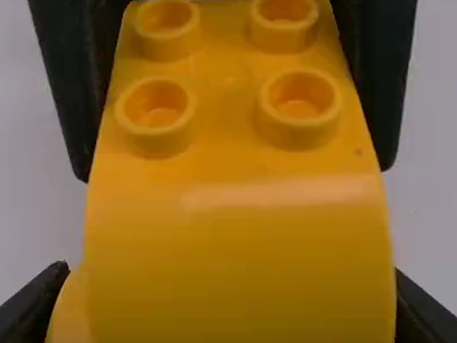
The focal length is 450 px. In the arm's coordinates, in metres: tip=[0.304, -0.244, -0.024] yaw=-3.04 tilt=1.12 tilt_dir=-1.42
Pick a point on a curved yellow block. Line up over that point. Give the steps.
Curved yellow block: pixel (239, 283)
Going straight down, the gripper lands at: (216, 283)
Gap right in the picture ≈ 0.006 m
Gap up in the picture ≈ -0.016 m
Picture right, in the arm's axes = (cos(yaw), sin(yaw)) = (cos(-3.04), sin(-3.04)) = (-0.995, -0.101)
Picture up, in the arm's axes = (-sin(yaw), cos(yaw)) = (0.101, -0.995)
Move = gap right * picture right + gap up * picture up = 0.006 * (-0.995, -0.101) + (-0.016) * (0.101, -0.995) = (-0.008, 0.015) m
Goal = tip + move = (0.304, -0.244) + (-0.008, 0.015) = (0.296, -0.229) m
Distance to move = sqrt((-0.008)^2 + 0.015^2) = 0.017 m
Lined up already (within 0.02 m)? 0.017 < 0.02, so yes
